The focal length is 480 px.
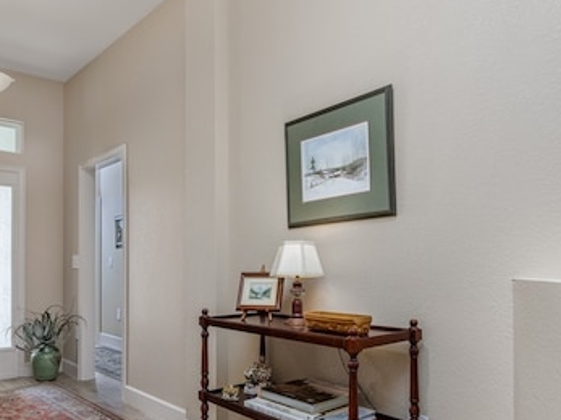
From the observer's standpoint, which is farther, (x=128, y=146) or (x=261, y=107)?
(x=128, y=146)

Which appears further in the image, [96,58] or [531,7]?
[96,58]

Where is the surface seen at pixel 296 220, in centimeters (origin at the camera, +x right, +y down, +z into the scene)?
(8, 6, 239)

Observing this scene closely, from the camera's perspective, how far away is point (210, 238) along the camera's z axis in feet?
9.23

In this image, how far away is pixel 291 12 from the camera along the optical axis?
254 centimetres

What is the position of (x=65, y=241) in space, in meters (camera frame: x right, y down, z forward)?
(-2.21, 0.33, 4.89)

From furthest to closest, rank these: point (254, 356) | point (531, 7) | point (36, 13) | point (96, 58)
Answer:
point (96, 58)
point (36, 13)
point (254, 356)
point (531, 7)

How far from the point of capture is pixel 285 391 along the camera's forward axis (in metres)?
1.98

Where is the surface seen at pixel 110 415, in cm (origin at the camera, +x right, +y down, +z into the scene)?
(-123, 149, 334)

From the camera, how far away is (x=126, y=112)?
399 cm

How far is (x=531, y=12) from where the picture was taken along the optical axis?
5.43 ft

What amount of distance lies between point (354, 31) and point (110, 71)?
278 cm

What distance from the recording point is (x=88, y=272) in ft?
15.1

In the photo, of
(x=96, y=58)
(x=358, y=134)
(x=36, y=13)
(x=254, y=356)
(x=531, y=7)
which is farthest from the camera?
(x=96, y=58)

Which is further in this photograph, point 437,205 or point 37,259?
point 37,259

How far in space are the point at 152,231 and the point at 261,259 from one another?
129cm

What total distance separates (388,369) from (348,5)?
1.59m

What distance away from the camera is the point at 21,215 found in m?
4.69

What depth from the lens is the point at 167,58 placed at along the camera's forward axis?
353 centimetres

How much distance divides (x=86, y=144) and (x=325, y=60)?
10.1 ft

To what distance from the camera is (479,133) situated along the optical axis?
175 centimetres

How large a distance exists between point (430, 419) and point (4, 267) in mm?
4281

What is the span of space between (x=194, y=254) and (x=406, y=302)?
1.46 m
